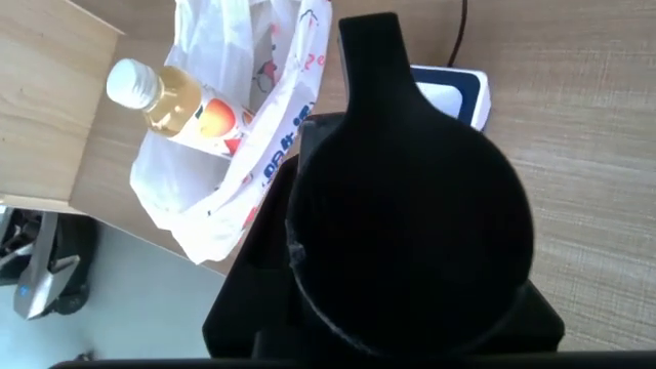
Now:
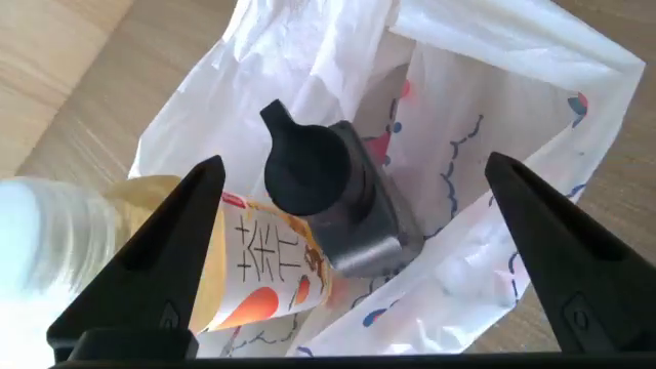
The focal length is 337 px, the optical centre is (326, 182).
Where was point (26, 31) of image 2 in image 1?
[56, 92]
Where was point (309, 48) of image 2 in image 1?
[219, 29]
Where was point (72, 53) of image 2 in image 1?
[85, 100]
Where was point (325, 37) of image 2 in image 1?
[224, 20]
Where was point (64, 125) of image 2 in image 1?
[94, 146]
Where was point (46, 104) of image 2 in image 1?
[78, 137]
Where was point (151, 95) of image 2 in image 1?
hidden
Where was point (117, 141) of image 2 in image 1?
[133, 137]
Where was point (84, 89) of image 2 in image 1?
[99, 120]
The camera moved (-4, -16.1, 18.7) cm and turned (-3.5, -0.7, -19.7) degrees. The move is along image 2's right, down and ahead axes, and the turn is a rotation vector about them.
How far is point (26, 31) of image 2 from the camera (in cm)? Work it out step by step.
Match in image 1: (56, 92)
Lens distortion: small
With the camera's turn undone = (56, 92) rotated by (3.5, 0.7, 19.7) degrees = (106, -17)
Parallax in x = 106 − 26 = 80 px
Pixels from centre = 106 − 326 = -220 px
Depth = (focal length × move right − pixels from centre × move ahead) / parallax = (337 × (-4) − (-220) × 18.7) / 80 = (-1348 − (-4114)) / 80 = 2766 / 80 = 34.6 cm
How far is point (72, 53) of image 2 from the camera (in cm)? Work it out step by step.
Match in image 1: (85, 100)
Lens distortion: small
With the camera's turn undone = (85, 100) rotated by (3.5, 0.7, 19.7) degrees = (131, 1)
Parallax in x = 131 − 72 = 59 px
Pixels from centre = 131 − 326 = -195 px
Depth = (focal length × move right − pixels from centre × move ahead) / parallax = (337 × (-4) − (-195) × 18.7) / 59 = (-1348 − (-3646.5)) / 59 = 2298.5 / 59 = 39.0 cm
